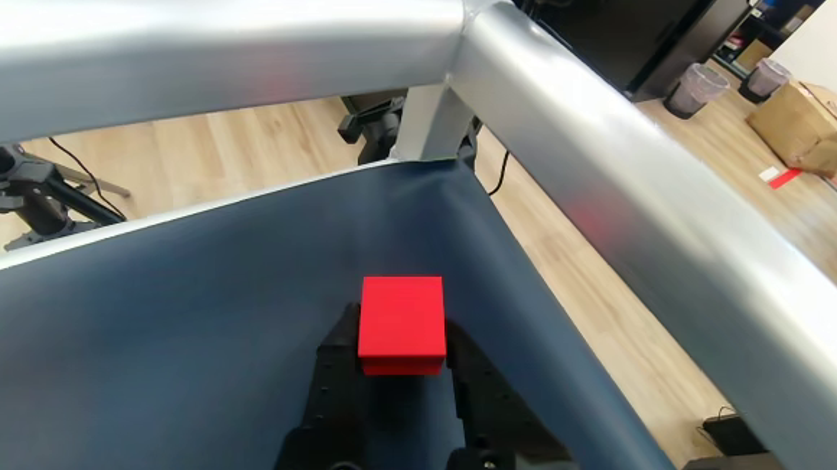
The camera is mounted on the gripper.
**Question:** Check whether the container at 702,84 measures more than 30cm from side to side. Yes or no?
**Answer:** no

**Question:** Give me the depth of the container at 702,84.
**Answer:** 226cm

